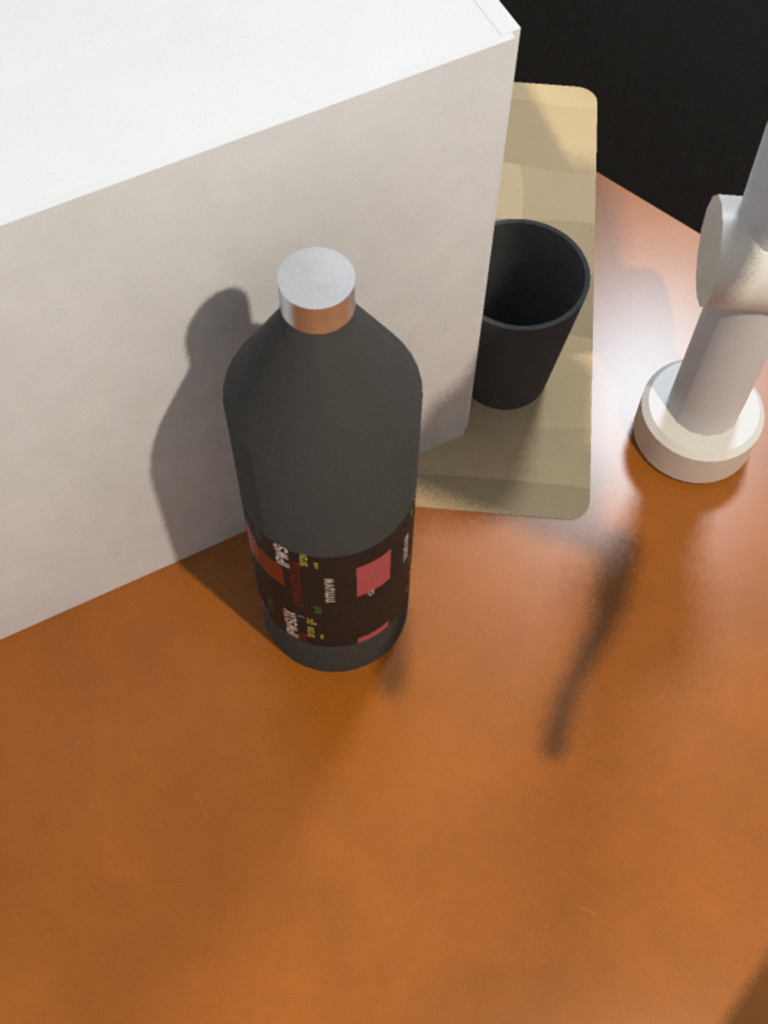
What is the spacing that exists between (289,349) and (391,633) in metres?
0.264

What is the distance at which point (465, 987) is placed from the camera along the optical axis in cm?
65.3

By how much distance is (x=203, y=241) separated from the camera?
21.22 inches

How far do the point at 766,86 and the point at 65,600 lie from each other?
2.267 feet

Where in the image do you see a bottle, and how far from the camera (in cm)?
(327, 466), 52.6 cm

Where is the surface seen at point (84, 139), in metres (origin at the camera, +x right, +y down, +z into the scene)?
(-0.119, -0.148, 0.498)

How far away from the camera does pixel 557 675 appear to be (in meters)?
0.735

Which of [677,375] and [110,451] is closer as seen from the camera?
[110,451]

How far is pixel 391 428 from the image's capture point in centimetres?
53.0

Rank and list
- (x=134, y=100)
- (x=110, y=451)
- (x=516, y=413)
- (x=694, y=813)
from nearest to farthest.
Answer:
1. (x=134, y=100)
2. (x=110, y=451)
3. (x=694, y=813)
4. (x=516, y=413)

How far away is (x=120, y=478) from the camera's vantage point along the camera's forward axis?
0.660 metres

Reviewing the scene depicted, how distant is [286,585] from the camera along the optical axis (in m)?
0.639

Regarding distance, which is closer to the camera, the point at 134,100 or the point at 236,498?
the point at 134,100

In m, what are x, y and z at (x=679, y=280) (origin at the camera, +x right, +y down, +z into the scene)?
(0.206, -0.162, 0.872)

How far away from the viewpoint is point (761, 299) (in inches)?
25.24

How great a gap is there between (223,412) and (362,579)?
0.117 meters

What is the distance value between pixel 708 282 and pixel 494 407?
20.0 centimetres

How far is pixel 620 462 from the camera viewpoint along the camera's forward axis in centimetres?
80.3
